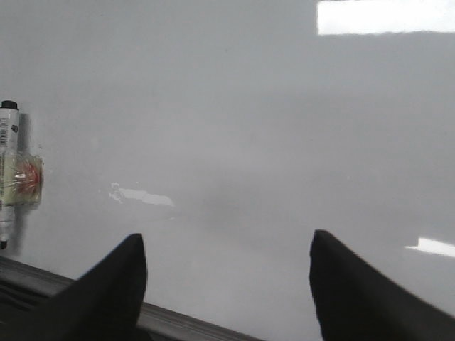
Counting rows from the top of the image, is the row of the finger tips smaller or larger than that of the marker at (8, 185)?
The row number is larger for the finger tips.
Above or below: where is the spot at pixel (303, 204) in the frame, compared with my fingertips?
In the frame, the spot at pixel (303, 204) is above the fingertips.
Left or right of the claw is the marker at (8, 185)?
Pretty sure it's left.
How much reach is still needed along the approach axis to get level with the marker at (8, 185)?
About 19.0 centimeters along the axis.
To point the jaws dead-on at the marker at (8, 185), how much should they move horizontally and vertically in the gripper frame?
Move the gripper 19.5 centimeters left and 5.8 centimeters down.
